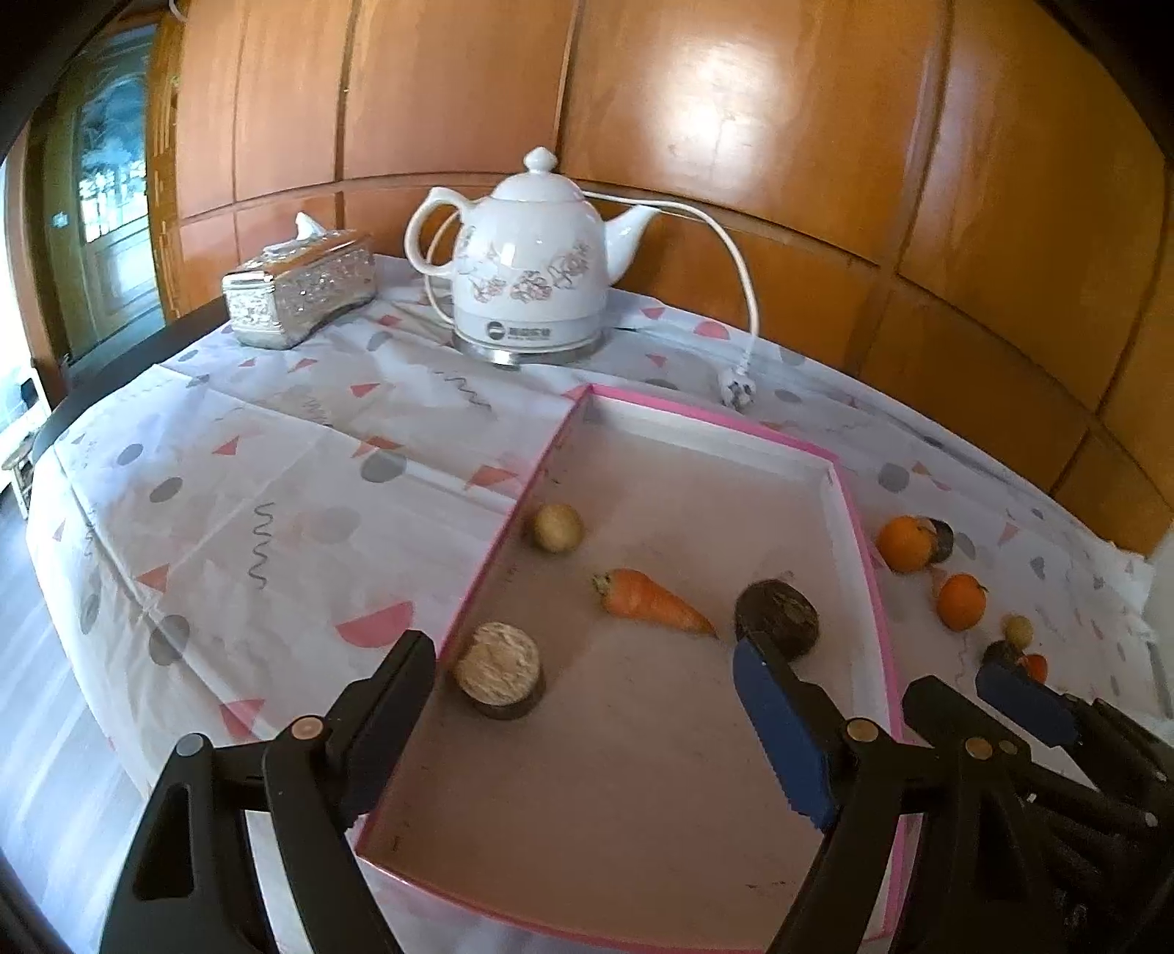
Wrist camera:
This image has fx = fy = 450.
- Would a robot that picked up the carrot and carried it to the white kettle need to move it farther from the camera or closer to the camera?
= farther
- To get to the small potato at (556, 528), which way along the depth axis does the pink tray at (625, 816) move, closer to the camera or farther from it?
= farther
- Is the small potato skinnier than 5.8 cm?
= Yes
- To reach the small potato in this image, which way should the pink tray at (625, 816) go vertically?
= up
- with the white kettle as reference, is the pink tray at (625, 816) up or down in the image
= down
